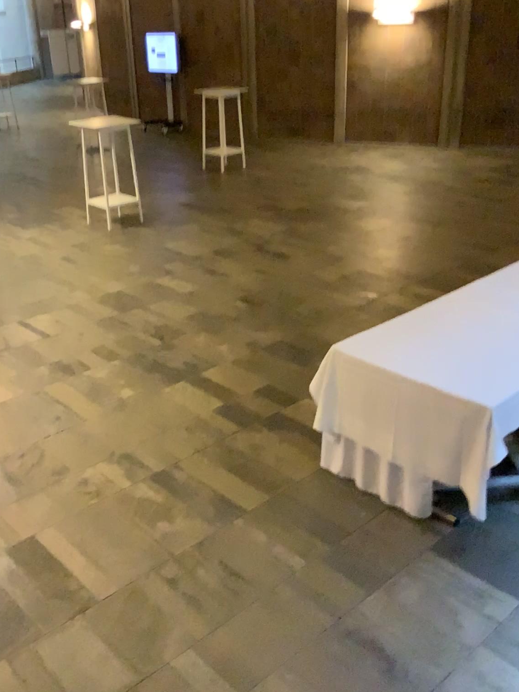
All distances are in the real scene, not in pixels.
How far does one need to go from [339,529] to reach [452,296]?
151 centimetres

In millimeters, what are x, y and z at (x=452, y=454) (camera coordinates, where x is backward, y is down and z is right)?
(-3253, 479, 853)

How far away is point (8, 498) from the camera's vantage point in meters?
3.69

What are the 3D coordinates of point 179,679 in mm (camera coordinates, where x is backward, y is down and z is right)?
(-2671, 1229, -295)

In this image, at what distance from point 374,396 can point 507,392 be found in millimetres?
605

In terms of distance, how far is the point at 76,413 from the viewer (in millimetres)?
4481

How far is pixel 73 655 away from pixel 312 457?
1697 millimetres

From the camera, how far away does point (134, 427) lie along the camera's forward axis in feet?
14.2

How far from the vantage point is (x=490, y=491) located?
3595 millimetres

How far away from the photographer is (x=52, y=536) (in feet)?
11.2

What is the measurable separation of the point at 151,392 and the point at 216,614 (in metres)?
1.99

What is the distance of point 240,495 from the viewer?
12.2 feet

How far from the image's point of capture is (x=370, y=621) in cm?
293

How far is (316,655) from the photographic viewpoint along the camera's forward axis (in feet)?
9.09

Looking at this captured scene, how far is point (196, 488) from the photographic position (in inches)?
148

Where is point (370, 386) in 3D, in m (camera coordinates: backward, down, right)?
(-3.46, 0.19, 0.52)
